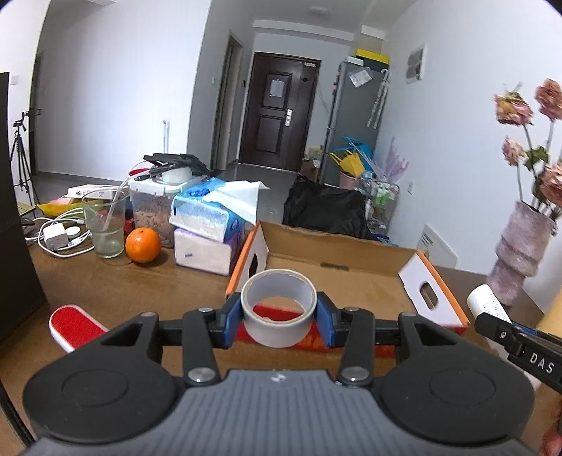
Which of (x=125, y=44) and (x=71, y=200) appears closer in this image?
(x=71, y=200)

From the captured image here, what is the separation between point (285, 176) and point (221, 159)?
1122mm

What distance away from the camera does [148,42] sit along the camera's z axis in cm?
201.5

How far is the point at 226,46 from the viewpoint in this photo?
2.750 metres

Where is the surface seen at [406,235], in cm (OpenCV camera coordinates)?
(89.3, 1.4, 170.6)

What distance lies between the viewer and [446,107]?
1.283 metres

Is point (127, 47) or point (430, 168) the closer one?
point (430, 168)

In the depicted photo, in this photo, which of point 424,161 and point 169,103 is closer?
point 424,161

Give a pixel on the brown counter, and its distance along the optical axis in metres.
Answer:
(116,288), 0.348 metres

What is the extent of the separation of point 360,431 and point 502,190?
1206 millimetres

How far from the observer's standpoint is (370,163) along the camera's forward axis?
7.353ft

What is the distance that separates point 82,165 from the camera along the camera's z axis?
2641 mm

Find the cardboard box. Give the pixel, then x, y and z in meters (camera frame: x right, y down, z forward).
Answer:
[337,260], at (0.114, 0.052, 0.510)

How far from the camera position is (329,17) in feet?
9.427

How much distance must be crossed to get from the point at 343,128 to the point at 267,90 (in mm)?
2172

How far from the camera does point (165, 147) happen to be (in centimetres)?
251.7

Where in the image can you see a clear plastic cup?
[105, 225]

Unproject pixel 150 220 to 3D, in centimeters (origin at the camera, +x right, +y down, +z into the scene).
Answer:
(-24.5, -2.6, 45.7)

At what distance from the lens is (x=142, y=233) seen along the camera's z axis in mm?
409

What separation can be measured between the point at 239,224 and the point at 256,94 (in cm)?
455.5
